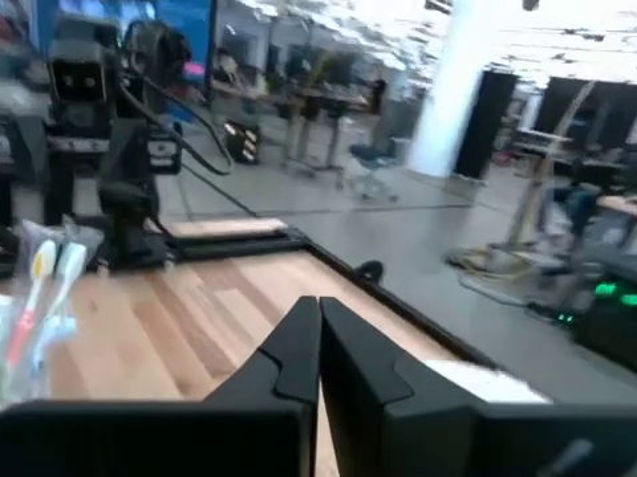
<question>How far apart are the spot at 528,296 and the spot at 471,375 in real space, point to point?</question>
<answer>The real-world distance between the spot at 528,296 and the spot at 471,375 is approximately 11.7ft.</answer>
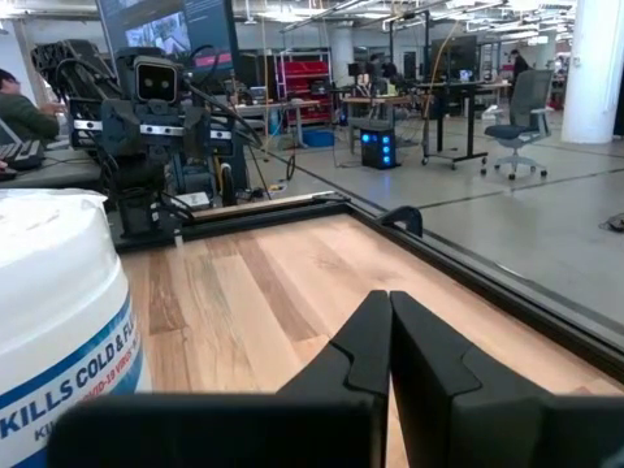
<question>How far apart are the spot at 433,191 and the spot at 34,284 in real space, point to point?</question>
<answer>The real-world distance between the spot at 433,191 and the spot at 34,284 is approximately 14.5ft.</answer>
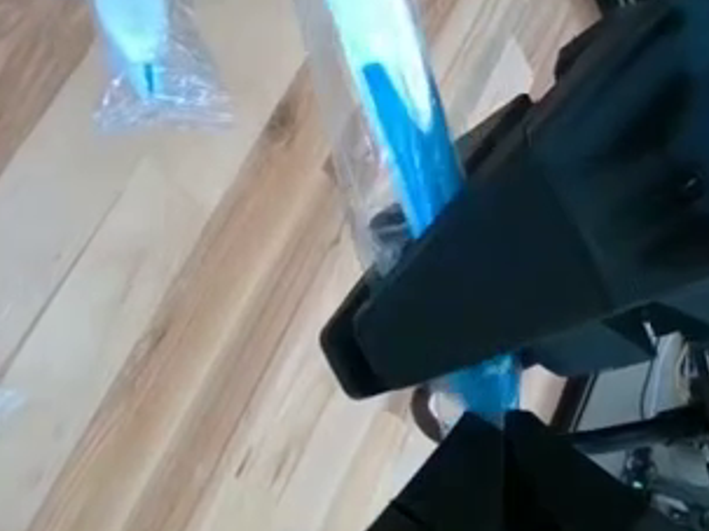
<question>How far apart are the spot at 506,373 and the spot at 127,426 in real space, point to point?</question>
<answer>The real-world distance between the spot at 506,373 and the spot at 127,426 is approximately 0.9ft.</answer>
